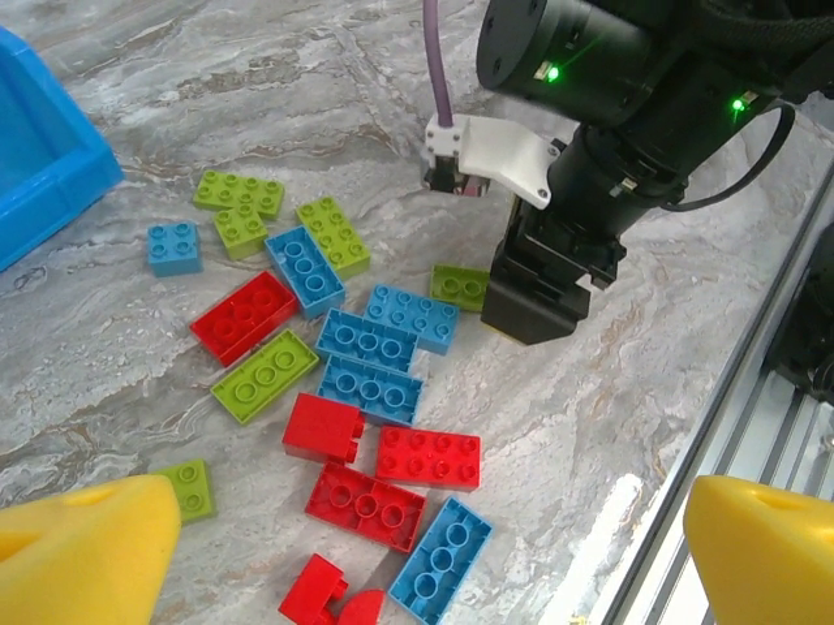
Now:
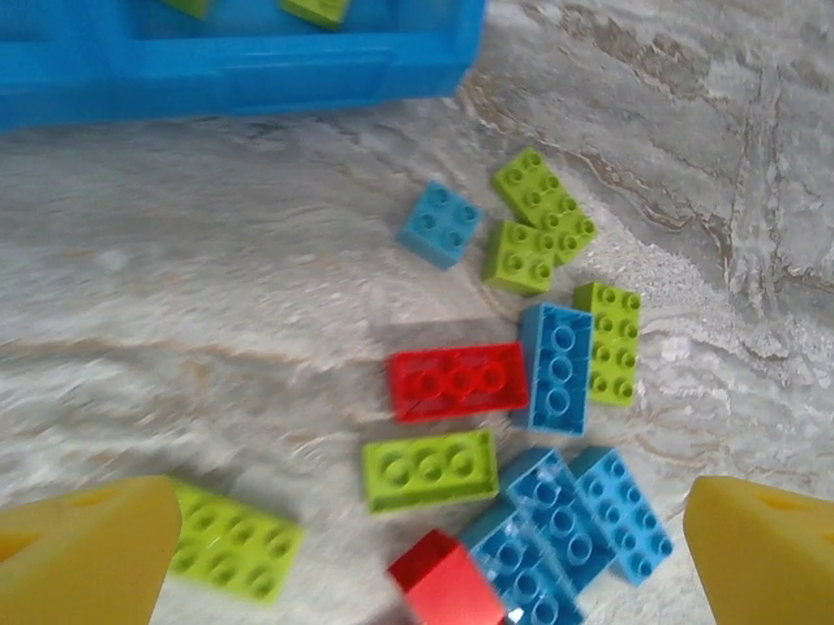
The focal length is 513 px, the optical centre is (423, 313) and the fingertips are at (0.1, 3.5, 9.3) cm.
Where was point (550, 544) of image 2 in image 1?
[369, 359]
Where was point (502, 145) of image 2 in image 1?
[190, 183]
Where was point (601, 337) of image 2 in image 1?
[319, 233]
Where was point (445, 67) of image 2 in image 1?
[94, 163]
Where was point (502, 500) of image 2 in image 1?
[325, 359]
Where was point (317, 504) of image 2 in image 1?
[213, 447]
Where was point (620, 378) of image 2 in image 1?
[349, 244]
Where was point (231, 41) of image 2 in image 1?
out of view
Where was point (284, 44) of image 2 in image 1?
out of view
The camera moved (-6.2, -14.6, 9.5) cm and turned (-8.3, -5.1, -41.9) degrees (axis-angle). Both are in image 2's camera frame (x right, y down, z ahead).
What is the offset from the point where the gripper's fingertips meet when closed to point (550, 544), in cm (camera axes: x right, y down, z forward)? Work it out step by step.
In image 1: (369, 359)
Lens distortion: small
With the camera's turn undone = (369, 359) rotated by (8.3, 5.1, 41.9) degrees = (420, 259)
Shift in y = 259 - 544 = -285 px
Pixels from centre = 259 - 313 = -54 px
Depth = (focal length · move down - pixels from centre · move ahead) / shift = (513 · (-14.6) - (-54) · 9.5) / (-285) = (-7489.8 - (-513)) / (-285) = -6976.8 / (-285) = 24.5 cm
Right of the camera ≈ 6.1 cm
Down from the camera ≈ 11.2 cm
Offset = (right, down, depth) - fingertips = (6.1, 11.2, 24.5) - (0.1, 3.5, 9.3) = (6.0, 7.7, 15.2) cm
Between the fingers? no
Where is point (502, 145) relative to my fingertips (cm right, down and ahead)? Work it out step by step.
In image 1: (190, 183)
Lens distortion: small
With the camera's turn undone = (190, 183) rotated by (8.3, 5.1, 41.9) degrees = (402, -3)
Shift in y = -3 - 145 = -148 px
Pixels from centre = -3 - 313 = -316 px
Depth = (focal length · move down - pixels from centre · move ahead) / shift = (513 · (-14.6) - (-316) · 9.5) / (-148) = (-7489.8 - (-3002)) / (-148) = -4487.8 / (-148) = 30.3 cm
Right of the camera = (x - centre x) · depth / focal length = (502 - 423) · 30.3 / 513 = 4.7 cm
Down from the camera = (y - centre y) · depth / focal length = (145 - 313) · 30.3 / 513 = -9.9 cm
Offset = (right, down, depth) - fingertips = (4.7, -9.9, 30.3) - (0.1, 3.5, 9.3) = (4.6, -13.4, 21.0) cm
Between the fingers? no
